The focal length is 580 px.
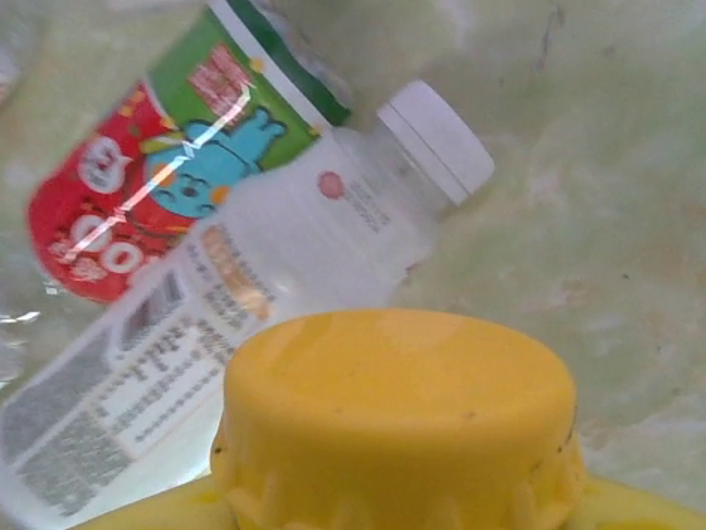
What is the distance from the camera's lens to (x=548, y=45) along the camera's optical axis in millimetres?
212

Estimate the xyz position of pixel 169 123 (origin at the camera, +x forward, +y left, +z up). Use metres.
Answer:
(0.195, 0.061, 0.047)

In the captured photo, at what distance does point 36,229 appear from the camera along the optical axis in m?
0.215

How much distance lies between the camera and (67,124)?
295 millimetres

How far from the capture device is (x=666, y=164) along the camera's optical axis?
194 mm

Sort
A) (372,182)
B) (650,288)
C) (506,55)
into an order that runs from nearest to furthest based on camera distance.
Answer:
(372,182), (650,288), (506,55)

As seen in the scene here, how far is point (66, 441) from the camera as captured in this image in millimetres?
193

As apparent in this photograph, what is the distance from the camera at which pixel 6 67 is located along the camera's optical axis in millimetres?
292

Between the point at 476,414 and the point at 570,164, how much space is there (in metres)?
0.173

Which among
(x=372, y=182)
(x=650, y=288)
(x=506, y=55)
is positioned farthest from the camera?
(x=506, y=55)

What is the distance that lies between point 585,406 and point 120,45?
26.5 centimetres

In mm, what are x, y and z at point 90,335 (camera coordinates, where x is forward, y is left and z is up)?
(208, 92, -25)

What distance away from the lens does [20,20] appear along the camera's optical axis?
0.293 m

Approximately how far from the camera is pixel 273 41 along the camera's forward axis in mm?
186

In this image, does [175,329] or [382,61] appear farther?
[382,61]

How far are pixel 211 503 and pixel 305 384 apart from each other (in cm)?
2.3

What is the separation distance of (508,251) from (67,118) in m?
0.227

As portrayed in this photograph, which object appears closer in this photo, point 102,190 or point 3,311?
point 102,190

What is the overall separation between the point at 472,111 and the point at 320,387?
0.599 ft

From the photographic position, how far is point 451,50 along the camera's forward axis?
0.226 m

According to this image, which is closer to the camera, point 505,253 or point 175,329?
point 175,329

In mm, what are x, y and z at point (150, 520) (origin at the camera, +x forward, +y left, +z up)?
(70, 24, -30)
